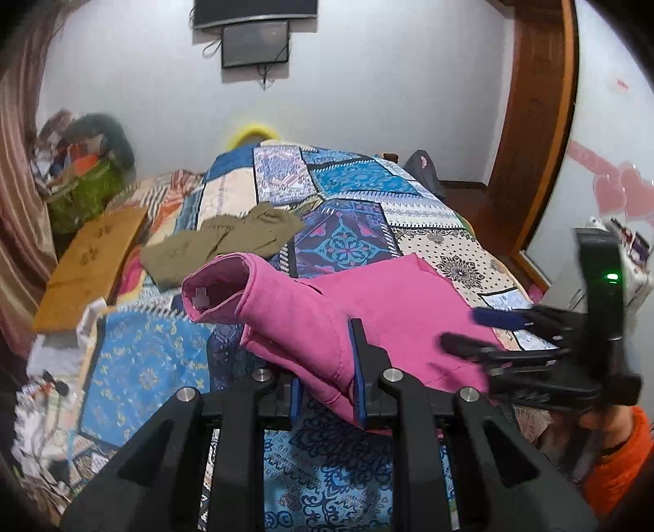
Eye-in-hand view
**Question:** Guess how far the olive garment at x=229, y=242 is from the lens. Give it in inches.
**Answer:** 18.7 inches, roughly.

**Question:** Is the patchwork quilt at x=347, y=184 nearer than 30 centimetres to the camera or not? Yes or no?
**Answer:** No.

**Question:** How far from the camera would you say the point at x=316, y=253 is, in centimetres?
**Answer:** Somewhere near 42.1 centimetres.

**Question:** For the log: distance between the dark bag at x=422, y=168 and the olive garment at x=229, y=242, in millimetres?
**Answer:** 1576 millimetres

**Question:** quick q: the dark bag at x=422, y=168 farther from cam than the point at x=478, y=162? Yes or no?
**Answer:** No.

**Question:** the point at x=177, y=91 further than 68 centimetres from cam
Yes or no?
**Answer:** Yes.

